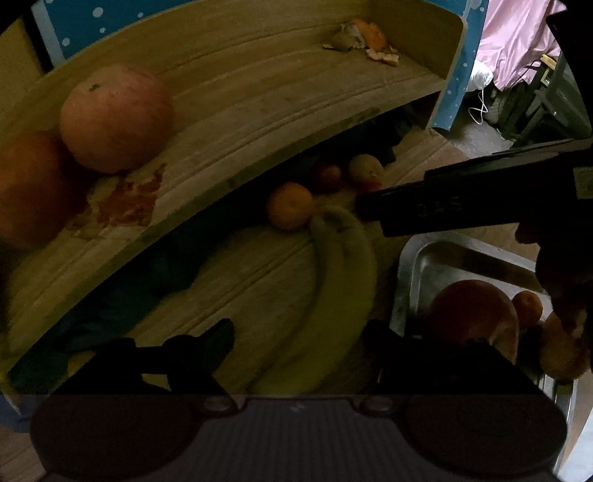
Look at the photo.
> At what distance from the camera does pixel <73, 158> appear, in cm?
Pixel <73, 158> sits 10 centimetres from the camera.
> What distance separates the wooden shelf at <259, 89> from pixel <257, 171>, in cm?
Taking depth into account, the wooden shelf at <259, 89> and pixel <257, 171> are 7 centimetres apart.
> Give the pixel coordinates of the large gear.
I don't see any large gear in this image.
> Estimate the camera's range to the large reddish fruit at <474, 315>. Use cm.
In this image, the depth of the large reddish fruit at <474, 315> is roughly 12 centimetres.
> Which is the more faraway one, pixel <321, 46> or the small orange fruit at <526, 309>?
Checking pixel <321, 46> against the small orange fruit at <526, 309>, the farther from the camera turns out to be pixel <321, 46>.
